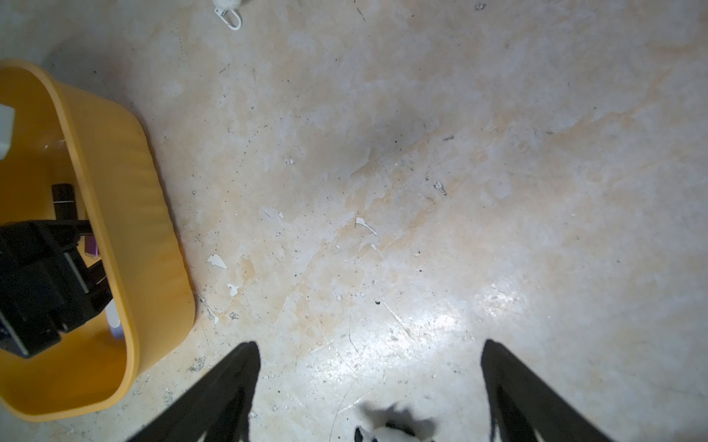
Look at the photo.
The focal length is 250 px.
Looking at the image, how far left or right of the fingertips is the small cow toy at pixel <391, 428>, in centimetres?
right 2.5 cm
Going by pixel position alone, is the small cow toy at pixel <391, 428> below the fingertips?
yes
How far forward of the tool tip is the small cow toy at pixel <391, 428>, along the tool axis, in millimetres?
about 46 mm
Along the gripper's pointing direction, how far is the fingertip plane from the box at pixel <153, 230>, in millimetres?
about 118 mm
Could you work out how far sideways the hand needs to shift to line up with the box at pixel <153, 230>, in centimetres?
left 17.4 cm
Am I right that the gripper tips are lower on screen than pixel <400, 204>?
yes
